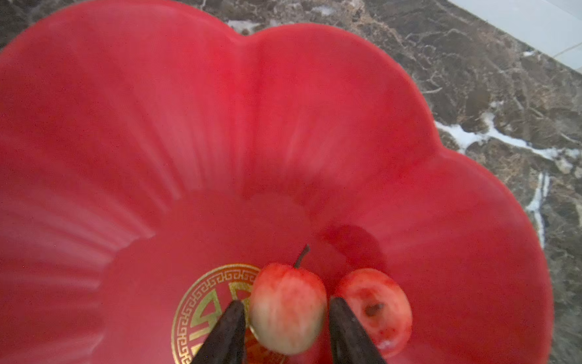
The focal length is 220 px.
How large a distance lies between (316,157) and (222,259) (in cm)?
6.9

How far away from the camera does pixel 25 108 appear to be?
0.237ft

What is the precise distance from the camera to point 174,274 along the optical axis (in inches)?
4.34

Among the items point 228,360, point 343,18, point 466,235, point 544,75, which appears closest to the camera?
point 228,360

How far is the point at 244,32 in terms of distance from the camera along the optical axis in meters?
0.140

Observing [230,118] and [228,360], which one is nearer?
[228,360]

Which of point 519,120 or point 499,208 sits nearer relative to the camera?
point 499,208

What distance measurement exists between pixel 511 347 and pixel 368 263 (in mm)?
58

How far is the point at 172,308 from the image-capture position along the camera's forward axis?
0.108 meters

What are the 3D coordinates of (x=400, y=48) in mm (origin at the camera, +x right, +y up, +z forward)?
(76, 87, 158)

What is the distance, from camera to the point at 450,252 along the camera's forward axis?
101 millimetres

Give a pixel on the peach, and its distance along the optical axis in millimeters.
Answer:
[284,319], 86 millimeters

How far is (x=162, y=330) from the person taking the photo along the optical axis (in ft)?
0.346

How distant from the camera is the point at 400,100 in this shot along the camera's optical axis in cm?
9.2

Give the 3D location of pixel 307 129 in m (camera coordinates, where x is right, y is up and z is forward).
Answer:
(0.008, 0.023, 0.105)

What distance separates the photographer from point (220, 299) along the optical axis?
11.2 cm

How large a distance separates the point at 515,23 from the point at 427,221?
0.624 feet

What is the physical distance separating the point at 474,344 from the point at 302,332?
0.074m
